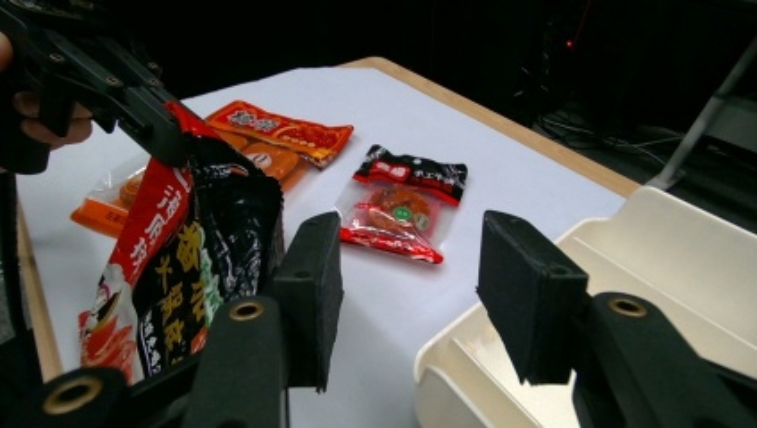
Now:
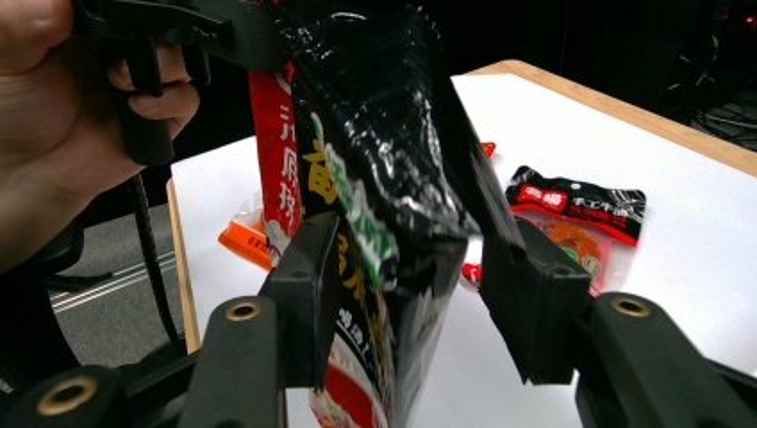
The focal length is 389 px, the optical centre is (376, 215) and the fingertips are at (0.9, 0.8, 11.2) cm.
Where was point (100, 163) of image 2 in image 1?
out of view
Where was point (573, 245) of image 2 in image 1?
[409, 205]
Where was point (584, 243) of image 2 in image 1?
[418, 204]
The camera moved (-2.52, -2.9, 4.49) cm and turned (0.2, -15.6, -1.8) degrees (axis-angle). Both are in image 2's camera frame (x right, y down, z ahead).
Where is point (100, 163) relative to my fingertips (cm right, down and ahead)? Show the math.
In image 1: out of view, so can't triangulate
Estimated depth ≈ 22.6 cm
Right of the camera ≈ -16.2 cm
Down from the camera ≈ -3.1 cm
From the fingertips = (right, down, depth) − fingertips = (-16.2, -3.1, 22.6) − (0.9, 0.8, 11.2) = (-17.1, -3.9, 11.4) cm
Between the fingers? no
